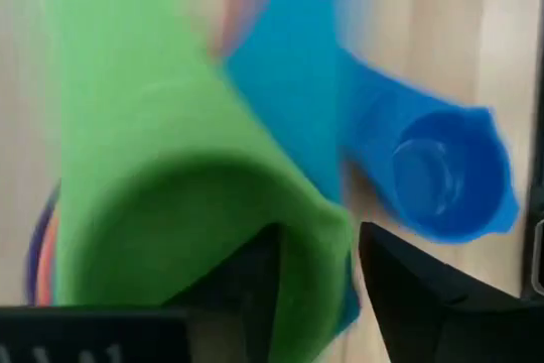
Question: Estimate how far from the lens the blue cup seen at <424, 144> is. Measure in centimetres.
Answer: Approx. 16.3 centimetres.

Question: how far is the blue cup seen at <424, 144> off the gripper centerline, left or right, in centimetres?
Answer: 5.7 centimetres right.

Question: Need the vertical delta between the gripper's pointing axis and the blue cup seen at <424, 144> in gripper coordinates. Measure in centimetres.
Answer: 1.9 centimetres up.

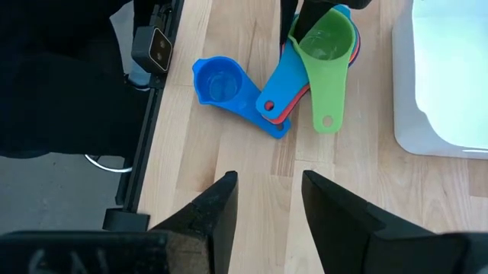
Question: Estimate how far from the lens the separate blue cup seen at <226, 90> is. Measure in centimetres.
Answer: Approx. 32.1 centimetres.

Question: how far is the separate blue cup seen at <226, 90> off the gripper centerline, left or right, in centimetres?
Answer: 3.6 centimetres left.

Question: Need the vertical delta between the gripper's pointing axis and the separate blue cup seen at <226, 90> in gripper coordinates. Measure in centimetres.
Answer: 0.2 centimetres up.

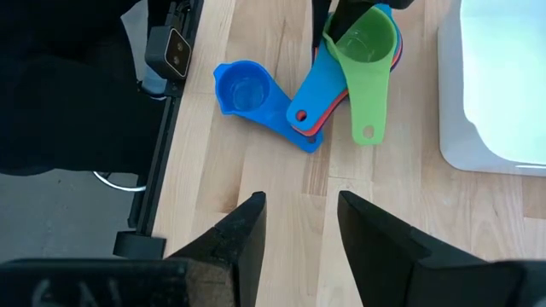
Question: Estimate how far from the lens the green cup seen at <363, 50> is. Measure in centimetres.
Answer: Approx. 25.4 centimetres.

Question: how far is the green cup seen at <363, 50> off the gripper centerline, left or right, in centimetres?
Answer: 7.1 centimetres right.

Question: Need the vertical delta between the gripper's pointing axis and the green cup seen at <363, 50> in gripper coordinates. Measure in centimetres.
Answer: 5.7 centimetres up.

